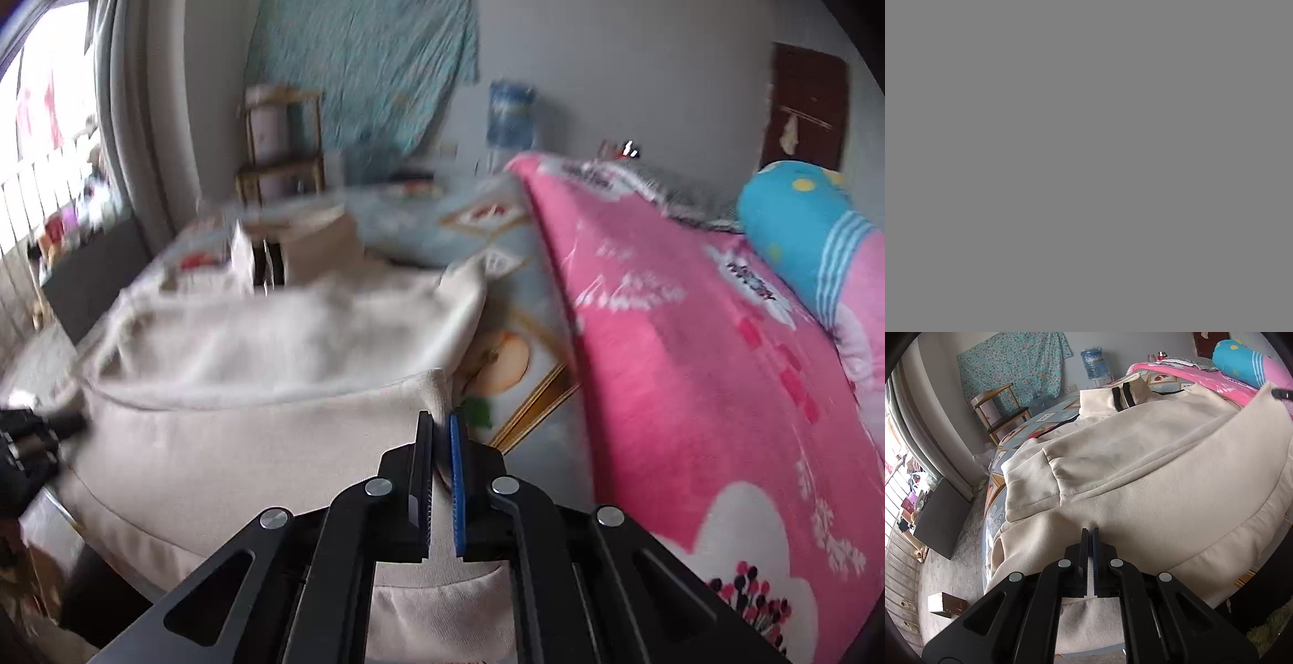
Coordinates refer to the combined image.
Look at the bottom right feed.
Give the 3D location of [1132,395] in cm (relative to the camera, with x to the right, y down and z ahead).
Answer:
(8.3, -19.3, 25.3)

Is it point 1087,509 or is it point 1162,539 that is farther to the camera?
point 1087,509

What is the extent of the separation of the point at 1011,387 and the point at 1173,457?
193.9cm

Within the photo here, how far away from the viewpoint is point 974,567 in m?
0.712

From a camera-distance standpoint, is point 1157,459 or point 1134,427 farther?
point 1134,427

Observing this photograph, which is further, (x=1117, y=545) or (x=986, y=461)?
(x=986, y=461)

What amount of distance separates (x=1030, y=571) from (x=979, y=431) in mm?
1889

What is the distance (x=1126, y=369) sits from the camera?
1.516 metres

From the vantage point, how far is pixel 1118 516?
12.3 cm

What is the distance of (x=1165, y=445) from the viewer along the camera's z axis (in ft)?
0.533

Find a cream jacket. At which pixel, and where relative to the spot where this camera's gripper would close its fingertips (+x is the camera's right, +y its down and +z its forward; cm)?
[1140, 475], offset (4.8, -5.4, 1.3)

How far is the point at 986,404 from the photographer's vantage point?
45.91 inches

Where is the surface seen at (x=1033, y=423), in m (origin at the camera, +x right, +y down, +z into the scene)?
(-0.181, -0.228, 0.439)

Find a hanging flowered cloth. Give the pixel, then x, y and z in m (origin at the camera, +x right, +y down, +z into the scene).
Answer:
[1012,371], at (-0.867, -1.394, 1.178)

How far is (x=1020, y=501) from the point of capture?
0.151 meters

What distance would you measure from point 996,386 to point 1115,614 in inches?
80.75

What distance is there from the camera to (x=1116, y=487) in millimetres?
143

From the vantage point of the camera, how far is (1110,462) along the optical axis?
167 millimetres

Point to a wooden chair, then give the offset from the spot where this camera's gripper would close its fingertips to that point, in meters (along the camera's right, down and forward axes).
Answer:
(1000, 409), offset (-1.047, -1.035, 1.270)

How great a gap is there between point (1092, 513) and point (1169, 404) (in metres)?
0.233
